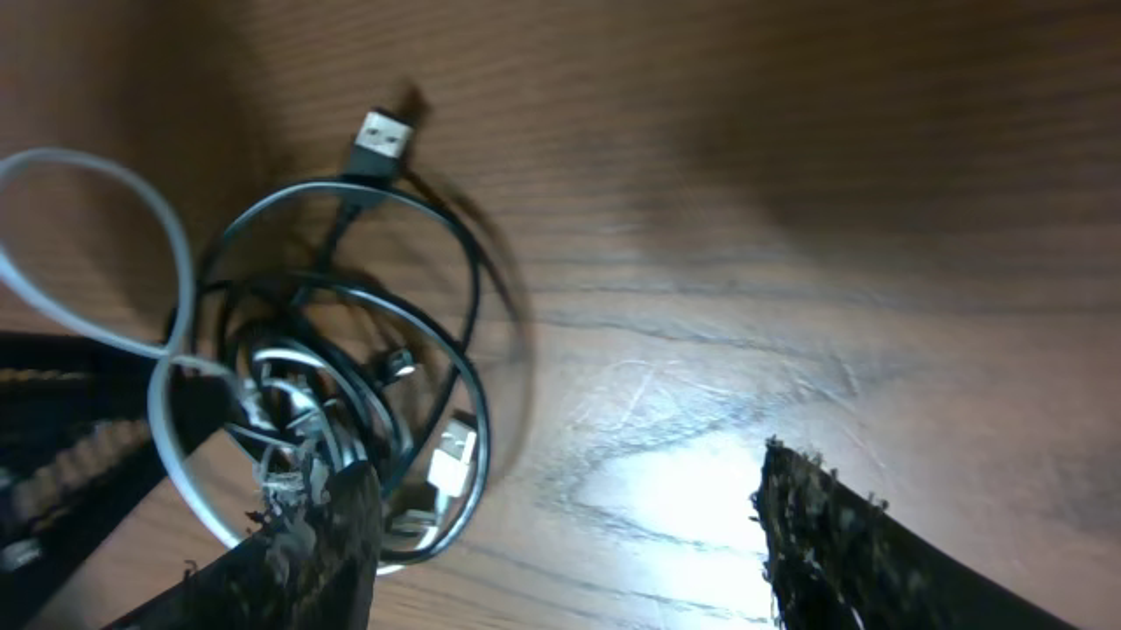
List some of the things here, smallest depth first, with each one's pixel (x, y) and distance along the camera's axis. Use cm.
- black plastic object: [56, 392], 14.9 cm
- black USB cable: [261, 312], 21.7 cm

